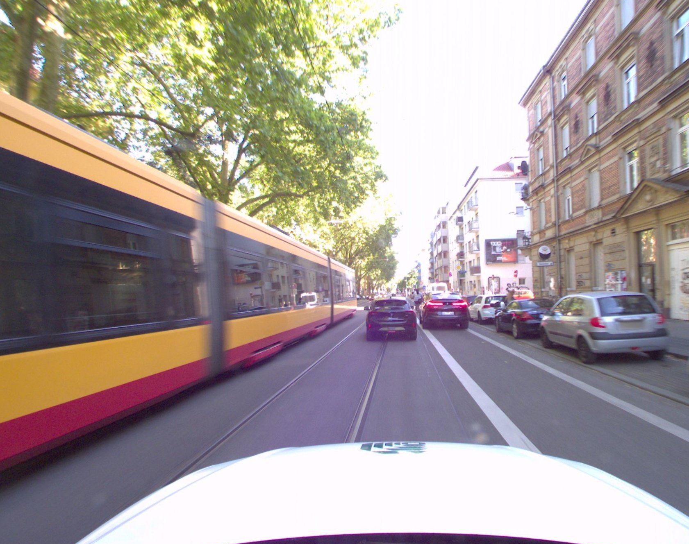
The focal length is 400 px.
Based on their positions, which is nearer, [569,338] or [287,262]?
[569,338]

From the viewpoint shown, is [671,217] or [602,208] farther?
[602,208]

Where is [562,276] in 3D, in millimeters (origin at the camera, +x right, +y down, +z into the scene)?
(13561, 306, 23115)

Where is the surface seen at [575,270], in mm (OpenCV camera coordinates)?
(13494, -71, 21683)

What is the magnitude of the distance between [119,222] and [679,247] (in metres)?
17.2

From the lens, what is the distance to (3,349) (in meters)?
3.30

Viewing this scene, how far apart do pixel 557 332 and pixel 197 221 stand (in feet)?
27.4

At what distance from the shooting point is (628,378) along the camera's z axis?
6313 mm

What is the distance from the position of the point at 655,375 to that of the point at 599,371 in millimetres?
947

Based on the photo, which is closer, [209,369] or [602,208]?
[209,369]

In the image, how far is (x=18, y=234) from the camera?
20.5ft

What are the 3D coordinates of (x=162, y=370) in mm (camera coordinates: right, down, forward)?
(-2264, 1254, 5280)

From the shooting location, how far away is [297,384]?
279 inches

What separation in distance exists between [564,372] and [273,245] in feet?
23.3

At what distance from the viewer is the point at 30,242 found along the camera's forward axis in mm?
6418

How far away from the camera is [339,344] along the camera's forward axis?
41.4ft

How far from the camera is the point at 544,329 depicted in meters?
10.4

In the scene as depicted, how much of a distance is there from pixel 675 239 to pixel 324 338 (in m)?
13.7

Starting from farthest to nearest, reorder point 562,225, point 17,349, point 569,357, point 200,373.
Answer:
1. point 562,225
2. point 569,357
3. point 200,373
4. point 17,349

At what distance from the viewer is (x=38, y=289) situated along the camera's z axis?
6.40m

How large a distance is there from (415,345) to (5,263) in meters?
9.35

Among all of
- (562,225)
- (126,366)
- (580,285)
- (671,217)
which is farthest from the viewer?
(562,225)

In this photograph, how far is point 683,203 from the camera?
12993 mm
